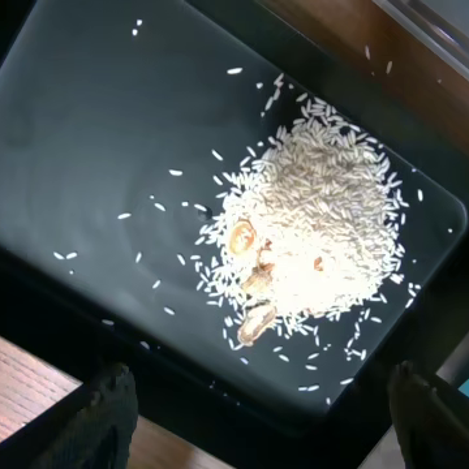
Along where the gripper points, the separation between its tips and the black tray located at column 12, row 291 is 4.5 in.
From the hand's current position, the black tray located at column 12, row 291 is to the left.
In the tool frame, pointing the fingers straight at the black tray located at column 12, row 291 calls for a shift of 5.1 in to the left and 2.0 in down.
